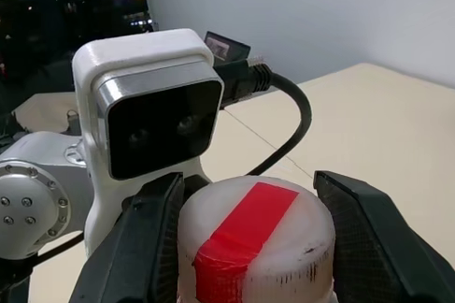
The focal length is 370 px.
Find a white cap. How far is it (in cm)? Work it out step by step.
Pixel: (257, 235)
Edges: (179, 259), (332, 259)
Size in the image = 332 - 179 = 153 px
Physical size ~ 3.4 cm
Depth = focal length * physical size / size in the image = 370 * 3.4 / 153 = 8.2 cm
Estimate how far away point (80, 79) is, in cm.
11.6
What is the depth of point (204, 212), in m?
0.09
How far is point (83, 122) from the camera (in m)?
0.13
